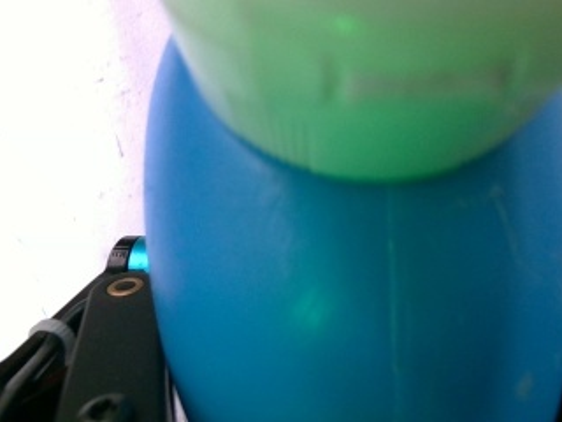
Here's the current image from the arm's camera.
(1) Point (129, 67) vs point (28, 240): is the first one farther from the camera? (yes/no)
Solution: Yes
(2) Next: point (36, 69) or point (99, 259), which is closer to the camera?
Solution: Point (99, 259)
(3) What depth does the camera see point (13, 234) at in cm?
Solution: Approx. 21.5 centimetres
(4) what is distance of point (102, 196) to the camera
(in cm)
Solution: Approx. 22.1 centimetres
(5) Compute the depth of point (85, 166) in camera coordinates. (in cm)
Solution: Approx. 22.8 centimetres
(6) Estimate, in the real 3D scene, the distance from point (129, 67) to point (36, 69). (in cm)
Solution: Approx. 6.1 centimetres
